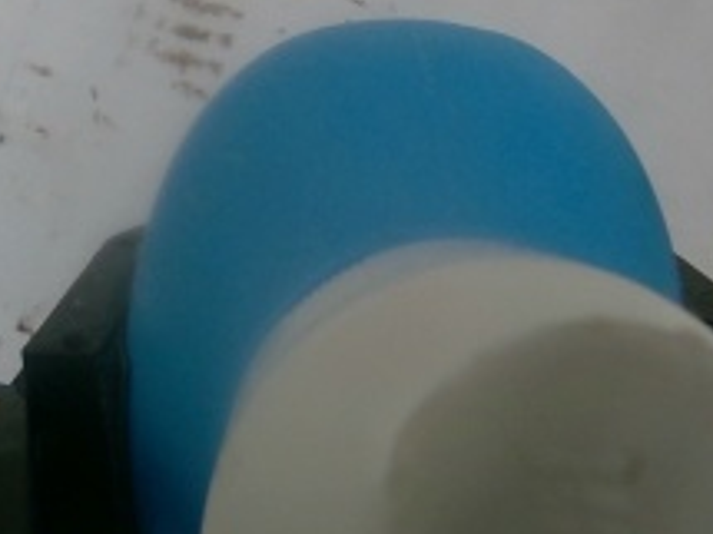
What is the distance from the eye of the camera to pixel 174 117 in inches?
10.92

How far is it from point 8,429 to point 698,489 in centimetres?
6.1

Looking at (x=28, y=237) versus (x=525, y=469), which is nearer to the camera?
(x=525, y=469)

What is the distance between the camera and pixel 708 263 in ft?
0.991

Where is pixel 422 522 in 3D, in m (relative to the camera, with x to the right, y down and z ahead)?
(0.005, 0.019, 0.055)

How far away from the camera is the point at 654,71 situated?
290 mm

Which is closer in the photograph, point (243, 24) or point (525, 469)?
point (525, 469)

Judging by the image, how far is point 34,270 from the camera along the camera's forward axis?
282 millimetres

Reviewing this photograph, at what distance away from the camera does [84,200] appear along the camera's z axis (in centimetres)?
27.9

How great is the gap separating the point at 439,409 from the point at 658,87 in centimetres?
27.4

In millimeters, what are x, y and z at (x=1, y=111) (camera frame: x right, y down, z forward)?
(-141, -62, 272)

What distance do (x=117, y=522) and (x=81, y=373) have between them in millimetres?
17

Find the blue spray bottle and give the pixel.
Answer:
(399,187)

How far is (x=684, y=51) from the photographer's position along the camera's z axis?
0.289 metres

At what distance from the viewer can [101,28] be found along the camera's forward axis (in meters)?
0.271

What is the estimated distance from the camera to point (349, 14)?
27.7 cm

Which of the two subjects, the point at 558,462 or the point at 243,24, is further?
the point at 243,24
